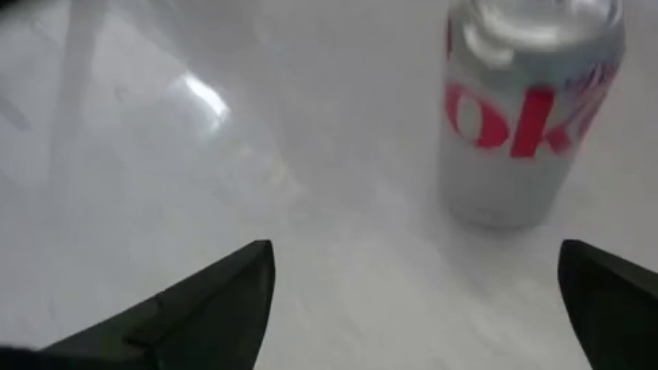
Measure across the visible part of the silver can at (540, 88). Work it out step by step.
True size ≈ 6.1 cm
Edge pixels: (444, 83), (607, 92)
Apparent size = sqrt((607 - 444)^2 + (92 - 83)^2) = 163 px
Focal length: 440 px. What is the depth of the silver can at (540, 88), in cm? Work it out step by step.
Depth = focal length * true size / apparent size = 440 * 6.1 / 163 = 16.5 cm
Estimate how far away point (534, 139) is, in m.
0.18
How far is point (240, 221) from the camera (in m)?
0.27
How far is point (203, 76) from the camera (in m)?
0.34
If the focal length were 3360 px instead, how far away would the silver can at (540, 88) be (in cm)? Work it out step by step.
Depth = focal length * true size / apparent size = 3360 * 6.1 / 163 = 125.7 cm
